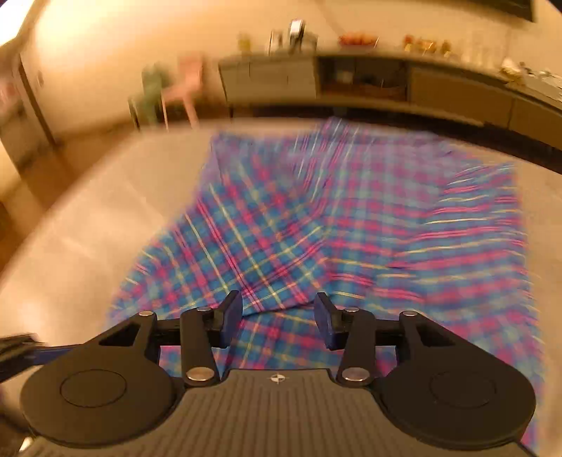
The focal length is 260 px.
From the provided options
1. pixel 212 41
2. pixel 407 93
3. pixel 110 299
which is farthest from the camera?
pixel 212 41

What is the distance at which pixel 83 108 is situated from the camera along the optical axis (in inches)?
100.55

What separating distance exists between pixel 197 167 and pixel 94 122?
12.009 feet

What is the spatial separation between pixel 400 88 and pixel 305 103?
2.006ft

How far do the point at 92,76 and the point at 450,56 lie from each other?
3541 millimetres

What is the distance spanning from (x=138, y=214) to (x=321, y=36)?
1.67 m

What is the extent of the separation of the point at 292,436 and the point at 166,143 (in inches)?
21.12

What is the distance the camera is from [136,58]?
1825 millimetres

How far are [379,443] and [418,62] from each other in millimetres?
1495

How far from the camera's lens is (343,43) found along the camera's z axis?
119.8 cm

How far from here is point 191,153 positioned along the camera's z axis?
0.41 metres

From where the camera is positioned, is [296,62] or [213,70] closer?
[296,62]

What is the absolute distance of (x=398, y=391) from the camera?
2.00 inches

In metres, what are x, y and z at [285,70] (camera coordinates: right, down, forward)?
(0.022, -0.959, 1.283)

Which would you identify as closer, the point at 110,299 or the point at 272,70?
the point at 110,299

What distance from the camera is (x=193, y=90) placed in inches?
68.54

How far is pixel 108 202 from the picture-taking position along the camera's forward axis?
356 mm

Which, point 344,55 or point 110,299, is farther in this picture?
point 344,55

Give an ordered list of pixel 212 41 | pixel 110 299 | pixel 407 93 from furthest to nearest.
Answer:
pixel 212 41, pixel 407 93, pixel 110 299

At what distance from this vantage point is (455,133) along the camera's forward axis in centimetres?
118.8

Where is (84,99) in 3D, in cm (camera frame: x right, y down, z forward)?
(-263.8, -187.9, 242.7)

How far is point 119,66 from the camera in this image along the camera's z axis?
75.93 inches

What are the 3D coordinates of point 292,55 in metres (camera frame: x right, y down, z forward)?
(0.064, -1.010, 1.197)
